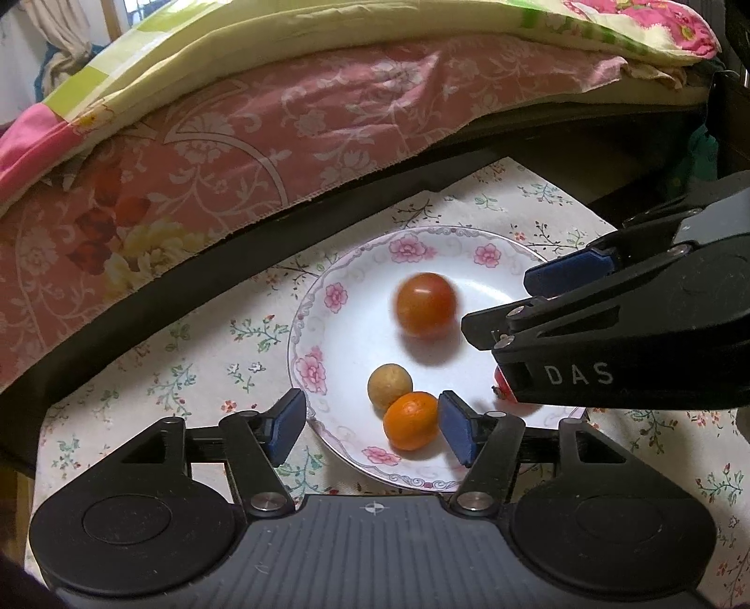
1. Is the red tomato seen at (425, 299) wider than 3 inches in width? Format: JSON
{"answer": false}
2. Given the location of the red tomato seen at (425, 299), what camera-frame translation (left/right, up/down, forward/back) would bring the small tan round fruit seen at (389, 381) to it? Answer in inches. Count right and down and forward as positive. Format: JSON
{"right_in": 0.8, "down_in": -1.7, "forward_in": 0.5}
